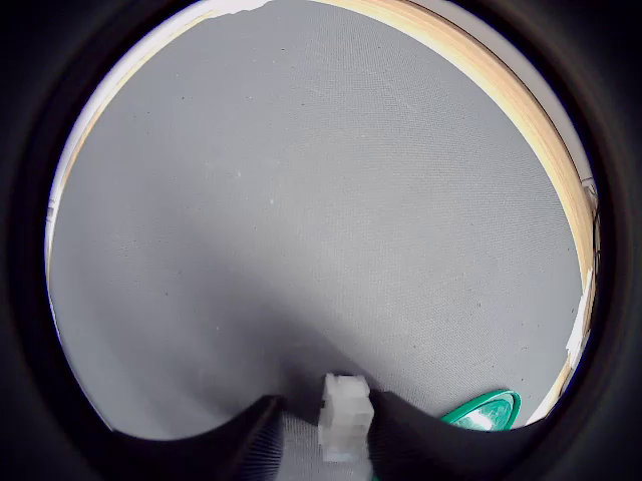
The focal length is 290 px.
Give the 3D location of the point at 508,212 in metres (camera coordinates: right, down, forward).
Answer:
(0.071, -0.014, 0.084)

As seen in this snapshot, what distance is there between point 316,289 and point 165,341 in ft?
0.187

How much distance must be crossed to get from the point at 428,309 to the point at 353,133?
60mm

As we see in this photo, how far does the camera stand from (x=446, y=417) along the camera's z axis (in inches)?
2.98

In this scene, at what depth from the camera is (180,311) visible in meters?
0.078

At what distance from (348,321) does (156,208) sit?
7.3 cm

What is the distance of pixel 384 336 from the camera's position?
0.079 meters

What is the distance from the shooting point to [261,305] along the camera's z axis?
0.079 m

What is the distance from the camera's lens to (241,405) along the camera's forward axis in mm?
76

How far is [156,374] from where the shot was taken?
0.075 meters

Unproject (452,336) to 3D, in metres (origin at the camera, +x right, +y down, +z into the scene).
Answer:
(0.043, 0.029, 0.080)

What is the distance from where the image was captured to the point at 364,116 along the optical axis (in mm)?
84

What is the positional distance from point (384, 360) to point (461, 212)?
5.4 cm

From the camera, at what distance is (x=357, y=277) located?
0.264ft

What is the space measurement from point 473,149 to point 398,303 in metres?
0.064

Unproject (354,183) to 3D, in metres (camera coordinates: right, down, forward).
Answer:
(0.009, -0.019, 0.082)

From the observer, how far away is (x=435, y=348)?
8.0 cm

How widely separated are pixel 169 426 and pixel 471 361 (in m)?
0.130
